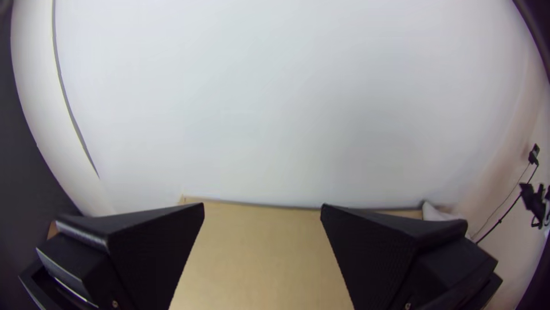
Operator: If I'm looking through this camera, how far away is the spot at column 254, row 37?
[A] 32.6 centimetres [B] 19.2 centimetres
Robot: [A] 32.6 centimetres
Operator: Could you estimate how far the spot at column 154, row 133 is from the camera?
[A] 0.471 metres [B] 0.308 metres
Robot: [A] 0.471 metres
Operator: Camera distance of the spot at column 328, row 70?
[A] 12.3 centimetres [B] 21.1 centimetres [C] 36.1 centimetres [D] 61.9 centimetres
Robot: [C] 36.1 centimetres
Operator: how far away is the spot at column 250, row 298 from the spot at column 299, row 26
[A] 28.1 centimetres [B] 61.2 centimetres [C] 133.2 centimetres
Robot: [B] 61.2 centimetres
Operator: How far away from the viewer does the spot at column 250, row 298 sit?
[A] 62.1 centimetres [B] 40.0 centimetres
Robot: [B] 40.0 centimetres
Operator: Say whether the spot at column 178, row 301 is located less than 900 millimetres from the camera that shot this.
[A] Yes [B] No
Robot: [A] Yes
